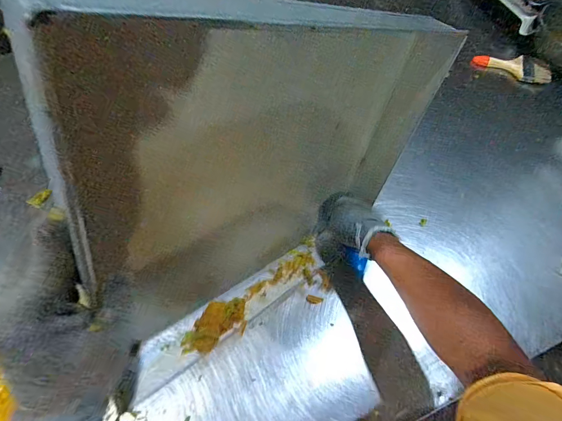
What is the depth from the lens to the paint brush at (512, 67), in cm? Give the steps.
Edges: (473, 57), (551, 78)
Actual size parallel to the image plane: about 24.4 cm
Size in the image = sqrt((551 - 473)^2 + (78 - 57)^2) = 81 px
Focal length: about 320 px
Distance = focal length * actual size / size in the image = 320 * 24.4 / 81 = 96.4 cm
